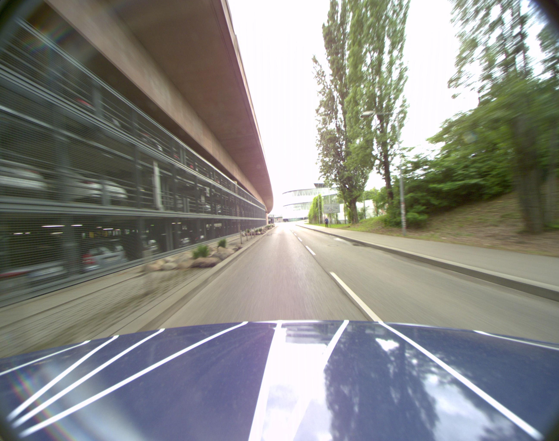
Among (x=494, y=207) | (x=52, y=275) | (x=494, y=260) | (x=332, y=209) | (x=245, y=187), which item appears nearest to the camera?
(x=52, y=275)

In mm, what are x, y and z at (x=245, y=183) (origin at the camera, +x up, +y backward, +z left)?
(6752, -33471, 5952)

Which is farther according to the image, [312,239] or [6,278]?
[312,239]

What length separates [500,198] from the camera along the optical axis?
11537 mm

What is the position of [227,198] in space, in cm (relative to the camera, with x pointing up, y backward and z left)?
(226, -1862, 501)

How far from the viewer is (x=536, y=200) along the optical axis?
25.2 ft

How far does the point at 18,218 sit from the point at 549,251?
1455 centimetres

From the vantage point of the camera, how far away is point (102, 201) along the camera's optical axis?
586 centimetres

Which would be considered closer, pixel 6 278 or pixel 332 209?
pixel 6 278

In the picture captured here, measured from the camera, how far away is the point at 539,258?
20.0 ft

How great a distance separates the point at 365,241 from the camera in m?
12.7

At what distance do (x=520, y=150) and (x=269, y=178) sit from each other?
1365 inches

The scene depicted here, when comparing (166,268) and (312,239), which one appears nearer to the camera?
(166,268)

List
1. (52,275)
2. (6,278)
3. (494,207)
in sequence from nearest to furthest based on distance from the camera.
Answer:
(6,278), (52,275), (494,207)

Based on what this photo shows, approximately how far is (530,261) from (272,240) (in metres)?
13.8

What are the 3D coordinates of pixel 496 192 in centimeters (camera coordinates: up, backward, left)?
(175, -1155, -1273)

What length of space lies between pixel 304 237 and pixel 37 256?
56.3 feet

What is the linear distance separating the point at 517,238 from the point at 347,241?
7.80 m

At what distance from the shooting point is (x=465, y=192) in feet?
42.9

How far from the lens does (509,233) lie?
8769mm

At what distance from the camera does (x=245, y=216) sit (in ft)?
87.5

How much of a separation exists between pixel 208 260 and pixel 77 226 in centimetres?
376

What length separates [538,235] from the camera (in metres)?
7.64
